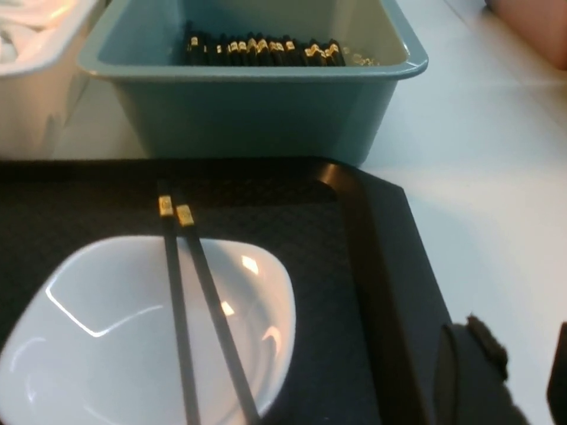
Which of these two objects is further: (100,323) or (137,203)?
(137,203)

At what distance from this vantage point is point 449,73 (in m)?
0.570

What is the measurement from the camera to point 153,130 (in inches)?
15.36

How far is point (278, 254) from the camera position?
0.337 meters

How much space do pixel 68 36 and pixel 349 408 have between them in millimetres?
322

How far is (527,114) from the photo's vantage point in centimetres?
49.5

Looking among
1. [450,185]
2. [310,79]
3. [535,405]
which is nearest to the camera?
[535,405]

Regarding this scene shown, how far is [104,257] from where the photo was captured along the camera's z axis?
292 mm

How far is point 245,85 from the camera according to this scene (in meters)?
0.355

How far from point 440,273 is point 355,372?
0.339ft

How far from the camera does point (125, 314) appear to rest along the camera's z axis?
0.288 meters

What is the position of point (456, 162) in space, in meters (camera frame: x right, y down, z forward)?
(0.142, -0.041, 0.434)

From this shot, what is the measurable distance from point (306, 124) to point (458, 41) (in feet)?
1.145

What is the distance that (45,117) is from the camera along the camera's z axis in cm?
41.3

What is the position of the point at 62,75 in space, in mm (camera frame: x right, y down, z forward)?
(-169, -105, 429)

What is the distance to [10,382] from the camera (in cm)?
23.7

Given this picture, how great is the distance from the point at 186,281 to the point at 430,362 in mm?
134

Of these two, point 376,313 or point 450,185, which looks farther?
point 450,185

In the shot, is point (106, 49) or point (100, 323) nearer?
point (100, 323)

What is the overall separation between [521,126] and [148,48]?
34.1 cm

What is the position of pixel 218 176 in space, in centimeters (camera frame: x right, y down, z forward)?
(-4.9, -2.7, 40.4)

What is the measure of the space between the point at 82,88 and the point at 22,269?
0.238 metres

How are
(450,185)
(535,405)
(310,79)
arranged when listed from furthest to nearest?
(450,185) > (310,79) > (535,405)
